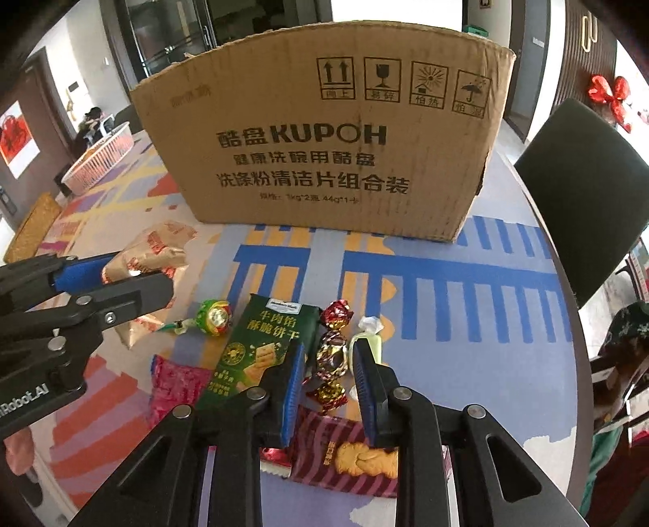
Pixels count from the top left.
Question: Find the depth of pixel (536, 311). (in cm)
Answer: Approximately 14.0 centimetres.

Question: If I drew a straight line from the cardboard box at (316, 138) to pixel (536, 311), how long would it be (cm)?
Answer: Approximately 19.4 centimetres.

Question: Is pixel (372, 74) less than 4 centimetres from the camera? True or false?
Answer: False.

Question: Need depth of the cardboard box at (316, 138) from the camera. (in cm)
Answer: Approximately 12.2 centimetres.

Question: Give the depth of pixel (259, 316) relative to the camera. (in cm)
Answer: Approximately 14.4 centimetres.

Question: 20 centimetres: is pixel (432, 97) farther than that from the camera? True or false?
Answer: False.

